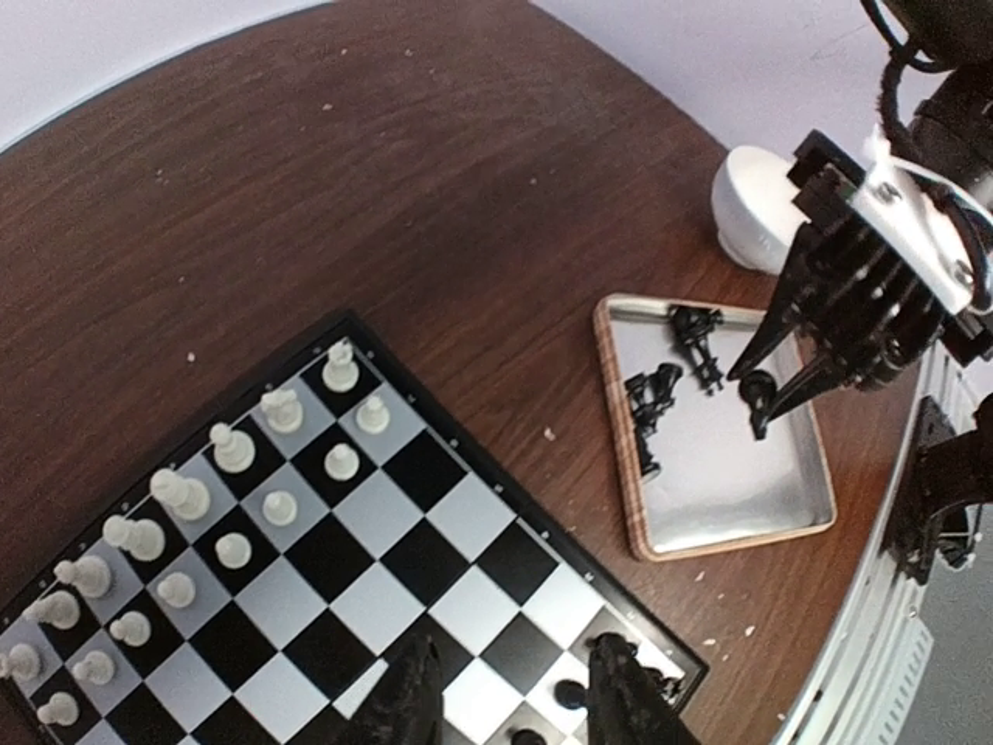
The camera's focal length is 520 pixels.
Input: How far left/right must the TCP travel to sit in line with the metallic tray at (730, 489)?
Output: right 139 millimetres
Input: Say whether the board at (429, 544) is less than 210 millimetres from the pincer tips. (Y/N)
Output: Y
Input: The black pawn at (570, 694) sits on which side of the fingers, left or right?
Output: right
Input: Depth estimate for the black pawn at (570, 694), please.
Output: 220 millimetres
